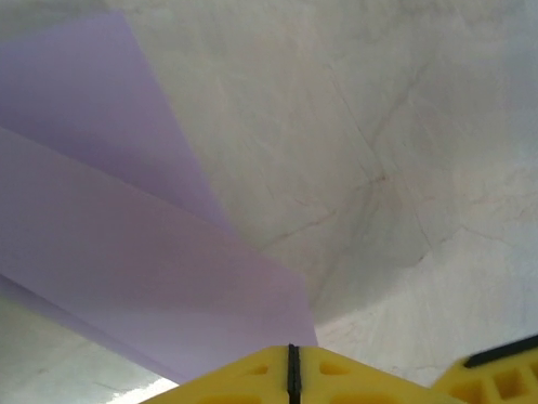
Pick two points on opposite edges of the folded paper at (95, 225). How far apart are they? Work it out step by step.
Physical span ~ 6.2 cm
Endpoints: (0, 291), (195, 158)
Span in the image = sqrt((195 - 0)**2 + (291 - 158)**2) = 236 px
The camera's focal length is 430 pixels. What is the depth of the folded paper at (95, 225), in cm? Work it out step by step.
Distance from the camera = focal length * physical span / span in the image = 430 * 6.2 / 236 = 11.3 cm
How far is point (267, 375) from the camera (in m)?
0.075
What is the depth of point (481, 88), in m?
0.259
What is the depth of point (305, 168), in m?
0.164
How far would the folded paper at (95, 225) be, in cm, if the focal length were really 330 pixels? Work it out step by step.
Distance from the camera = focal length * physical span / span in the image = 330 * 6.2 / 236 = 8.7 cm
